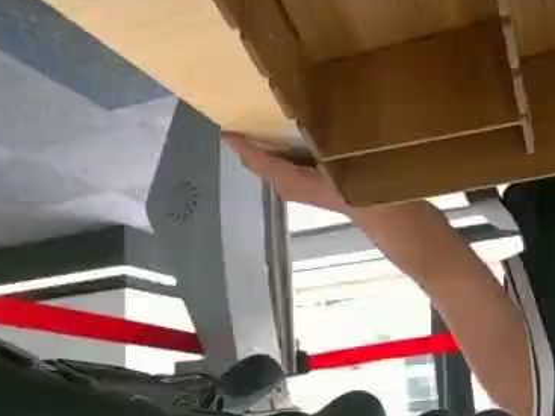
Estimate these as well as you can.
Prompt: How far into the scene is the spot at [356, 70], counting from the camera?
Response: roughly 32.5 cm

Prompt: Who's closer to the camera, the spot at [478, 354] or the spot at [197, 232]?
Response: the spot at [478, 354]

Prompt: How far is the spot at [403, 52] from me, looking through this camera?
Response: roughly 31.7 cm

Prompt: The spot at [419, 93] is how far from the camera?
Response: roughly 30.6 cm

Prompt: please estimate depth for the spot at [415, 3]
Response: roughly 30.2 cm

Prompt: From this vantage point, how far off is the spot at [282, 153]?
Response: roughly 62.0 cm

